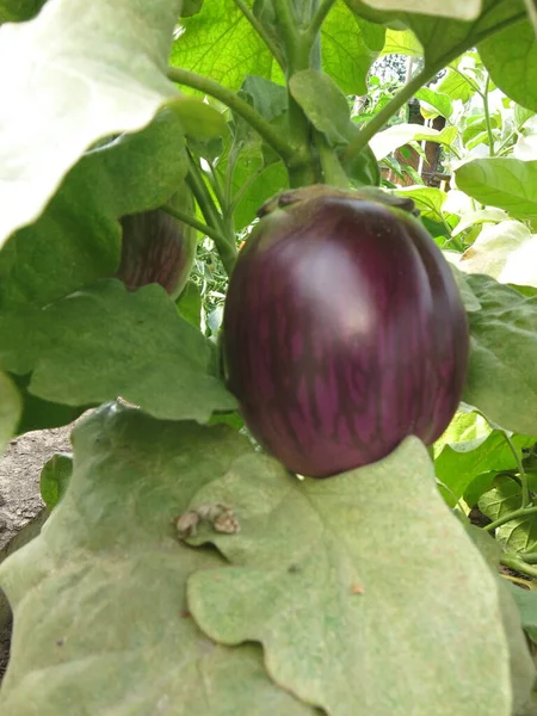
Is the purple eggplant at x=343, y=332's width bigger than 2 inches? Yes
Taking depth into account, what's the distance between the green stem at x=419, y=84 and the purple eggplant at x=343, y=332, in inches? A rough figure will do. 7 inches
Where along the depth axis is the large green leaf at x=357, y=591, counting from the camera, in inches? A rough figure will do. 19 inches
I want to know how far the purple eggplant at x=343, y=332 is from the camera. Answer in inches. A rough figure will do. 20 inches
